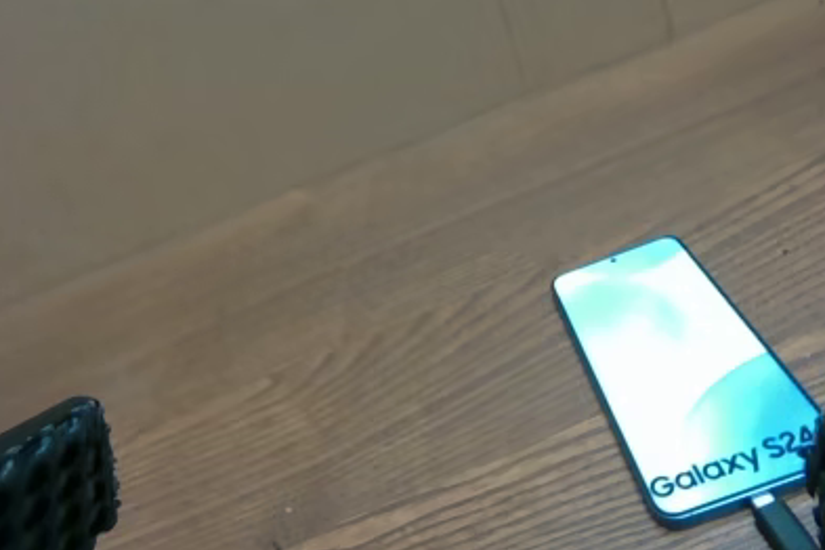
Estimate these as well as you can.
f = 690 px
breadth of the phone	7 centimeters
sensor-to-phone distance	28 centimeters
